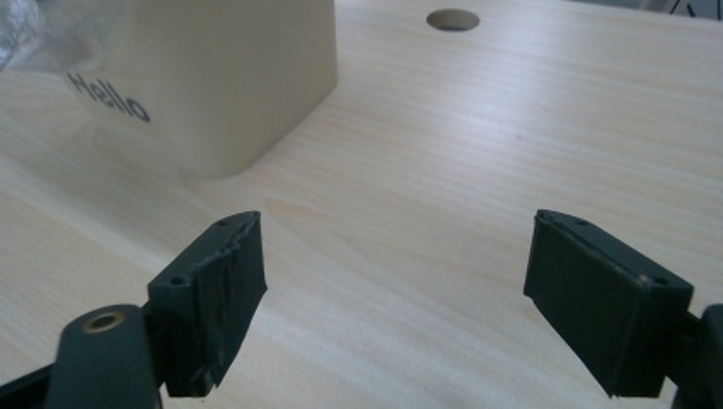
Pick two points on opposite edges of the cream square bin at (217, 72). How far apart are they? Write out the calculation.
Physical size ≈ 16.1 cm
Edges: (72, 88), (329, 88)
Apparent size = 329 - 72 = 257 px
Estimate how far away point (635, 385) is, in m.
0.069
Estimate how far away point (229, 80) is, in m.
0.191
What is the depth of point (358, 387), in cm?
15.1
